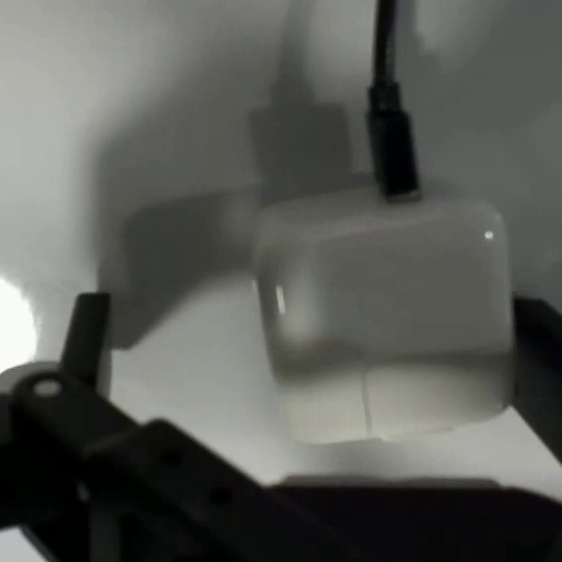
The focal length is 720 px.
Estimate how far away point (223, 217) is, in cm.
15.8
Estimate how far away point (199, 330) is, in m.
0.167
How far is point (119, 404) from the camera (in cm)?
17.5
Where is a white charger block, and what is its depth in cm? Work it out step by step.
Pixel: (383, 278)
Edge pixels: (372, 188), (403, 436)
Apparent size = √((403 − 372)² + (436 − 188)²) = 250 px
Physical size ≈ 4.9 cm
Depth = focal length × physical size ÷ apparent size = 720 × 4.9 ÷ 250 = 14.1 cm
